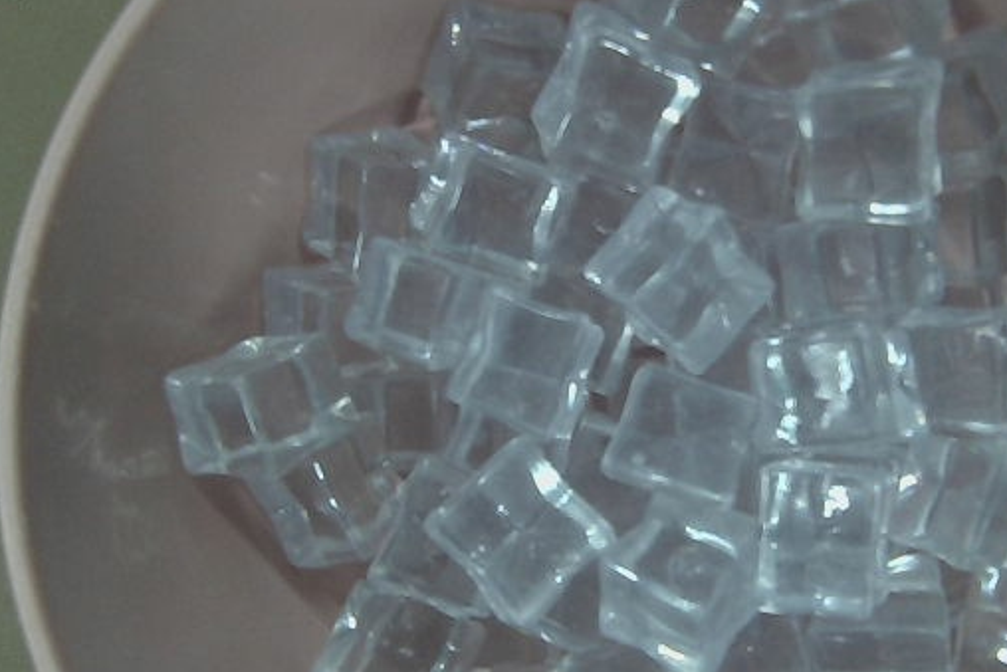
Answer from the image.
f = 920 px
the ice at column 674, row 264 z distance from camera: 16.4 centimeters
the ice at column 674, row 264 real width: 2.8 centimeters
